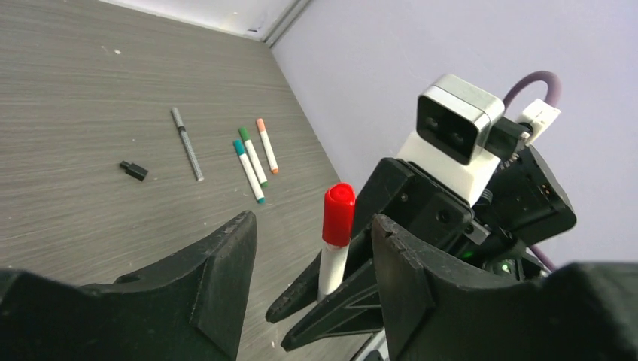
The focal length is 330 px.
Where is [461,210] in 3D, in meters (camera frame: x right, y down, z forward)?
(0.080, 0.016, 0.181)

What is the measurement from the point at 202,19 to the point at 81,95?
13.94 inches

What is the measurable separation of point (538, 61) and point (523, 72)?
0.086 feet

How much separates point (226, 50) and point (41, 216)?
1.604 feet

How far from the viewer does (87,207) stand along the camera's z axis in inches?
14.60

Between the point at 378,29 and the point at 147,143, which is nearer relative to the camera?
the point at 147,143

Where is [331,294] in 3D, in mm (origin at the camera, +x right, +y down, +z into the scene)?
(7, 62, 181)

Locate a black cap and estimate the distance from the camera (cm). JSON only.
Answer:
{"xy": [134, 171], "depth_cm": 41.9}

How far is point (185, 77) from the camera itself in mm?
574

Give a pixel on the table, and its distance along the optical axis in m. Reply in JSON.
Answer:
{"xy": [75, 90], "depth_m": 0.425}

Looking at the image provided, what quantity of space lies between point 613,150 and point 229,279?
25.03 inches

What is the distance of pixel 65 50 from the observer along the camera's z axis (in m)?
0.443

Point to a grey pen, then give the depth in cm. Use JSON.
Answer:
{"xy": [186, 143], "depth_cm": 50.2}

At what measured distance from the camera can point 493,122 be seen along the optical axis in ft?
0.579

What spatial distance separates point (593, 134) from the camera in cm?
51.4

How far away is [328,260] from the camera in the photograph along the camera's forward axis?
0.156 meters

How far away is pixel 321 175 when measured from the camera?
721mm

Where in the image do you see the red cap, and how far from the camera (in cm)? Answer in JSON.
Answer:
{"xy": [338, 214], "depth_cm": 13.0}

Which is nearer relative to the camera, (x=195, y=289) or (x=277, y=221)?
(x=195, y=289)

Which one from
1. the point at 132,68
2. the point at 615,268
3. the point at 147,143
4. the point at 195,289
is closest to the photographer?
the point at 615,268

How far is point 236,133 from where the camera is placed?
0.597m
